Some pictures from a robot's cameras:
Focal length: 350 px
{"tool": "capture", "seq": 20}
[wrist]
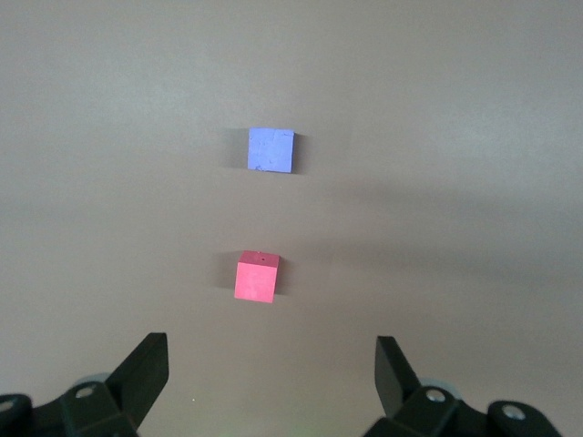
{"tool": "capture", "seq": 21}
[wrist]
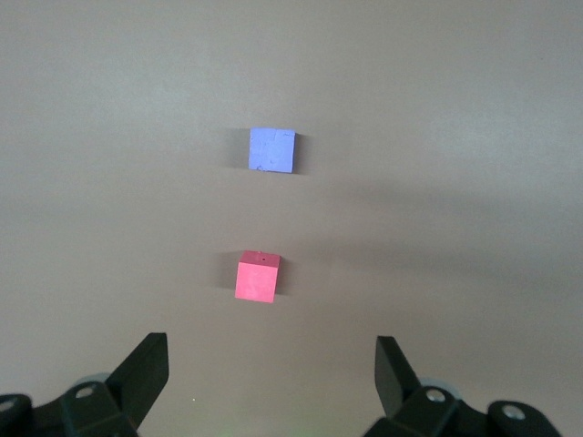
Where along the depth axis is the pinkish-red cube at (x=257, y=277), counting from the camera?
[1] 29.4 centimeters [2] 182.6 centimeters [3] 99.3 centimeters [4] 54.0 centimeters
4
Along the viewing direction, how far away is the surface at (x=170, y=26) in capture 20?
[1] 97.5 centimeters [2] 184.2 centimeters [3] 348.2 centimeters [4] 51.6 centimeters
4
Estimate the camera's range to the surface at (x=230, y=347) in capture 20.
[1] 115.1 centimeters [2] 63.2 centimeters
2
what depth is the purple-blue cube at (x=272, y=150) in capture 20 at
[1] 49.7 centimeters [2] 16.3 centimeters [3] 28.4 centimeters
1
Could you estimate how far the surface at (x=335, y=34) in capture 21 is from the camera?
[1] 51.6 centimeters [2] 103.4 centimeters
1
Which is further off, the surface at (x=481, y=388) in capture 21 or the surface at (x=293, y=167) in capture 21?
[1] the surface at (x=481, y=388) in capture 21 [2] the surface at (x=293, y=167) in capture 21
1
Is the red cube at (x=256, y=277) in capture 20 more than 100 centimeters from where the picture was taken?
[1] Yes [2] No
2
